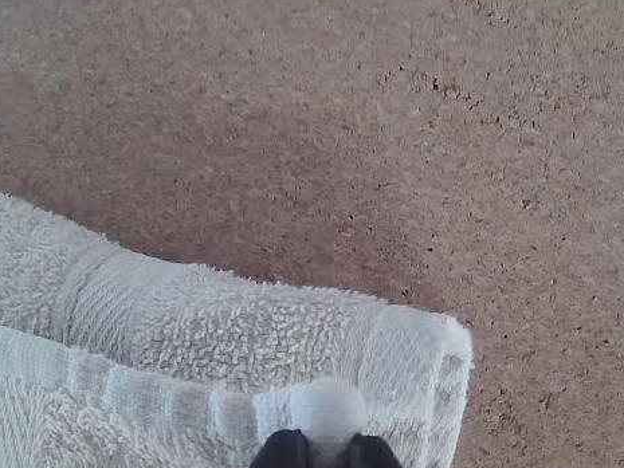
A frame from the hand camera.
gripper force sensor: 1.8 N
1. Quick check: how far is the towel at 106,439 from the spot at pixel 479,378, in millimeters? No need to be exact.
roughly 94mm
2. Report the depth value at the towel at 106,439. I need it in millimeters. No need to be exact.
roughly 107mm
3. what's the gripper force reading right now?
1.8 N
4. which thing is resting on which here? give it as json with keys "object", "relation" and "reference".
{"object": "white towel", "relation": "on", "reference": "brown speckled surface"}
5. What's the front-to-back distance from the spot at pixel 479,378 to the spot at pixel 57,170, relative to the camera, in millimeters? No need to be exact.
roughly 27mm
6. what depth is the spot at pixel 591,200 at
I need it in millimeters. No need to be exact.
roughly 167mm
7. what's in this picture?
a whitish terry cloth towel lies on a brown, speckled, cork-like surface, with dark gripper tips at the bottom edge.
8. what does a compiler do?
it translates source code into a form a computer can run, such as machine code.
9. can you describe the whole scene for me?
the camera looks down at a brown, speckled surface that looks like cork, with some darker flecks in it. a pale, fluffy towel with woven bands takes up the lower left, and its layers overlap. the dark tips of the gripper show at the bottom edge, by a raised bit of the fabric.
